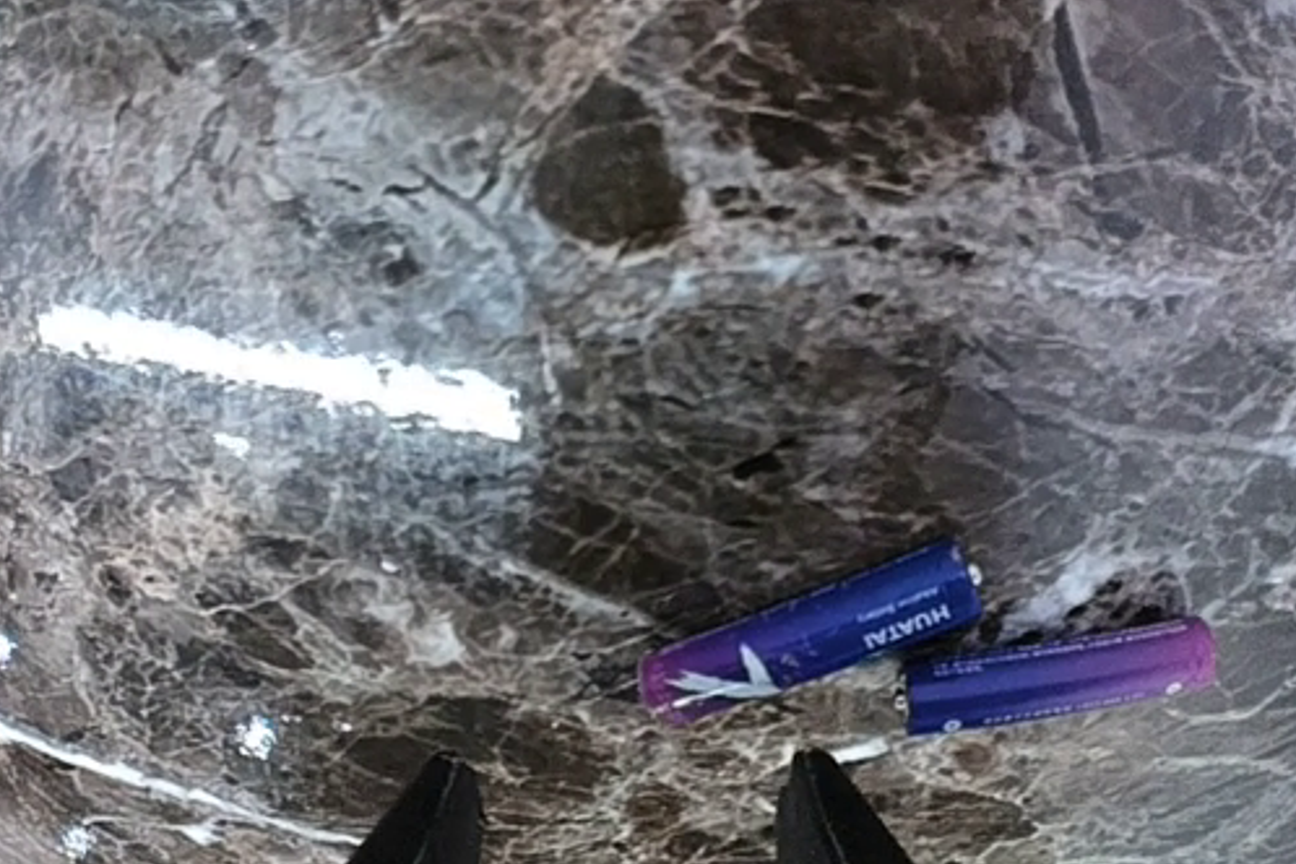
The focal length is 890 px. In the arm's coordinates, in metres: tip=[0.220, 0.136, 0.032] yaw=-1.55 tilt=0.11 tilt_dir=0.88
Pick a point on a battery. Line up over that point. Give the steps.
Battery: pixel (909, 599)
Where the gripper would land: (640, 715)
Error right in the image ≈ 0.030 m
Error up in the image ≈ 0.020 m
Image right, in the arm's axes = (cos(yaw), sin(yaw)) = (cos(-1.55), sin(-1.55)) = (0.021, -1.000)
Image up, in the arm's axes = (-sin(yaw), cos(yaw)) = (1.000, 0.021)
Move = error right · image right + error up · image up = 0.030 · (0.021, -1.000) + 0.020 · (1.000, 0.021) = (0.021, -0.030) m
Goal = tip + move = (0.220, 0.136) + (0.021, -0.030) = (0.241, 0.106) m
Distance to move = √(0.021² + (-0.030)²) = 0.037 m
Lined up already (within 0.02 m)? 0.037 ≥ 0.02, so no
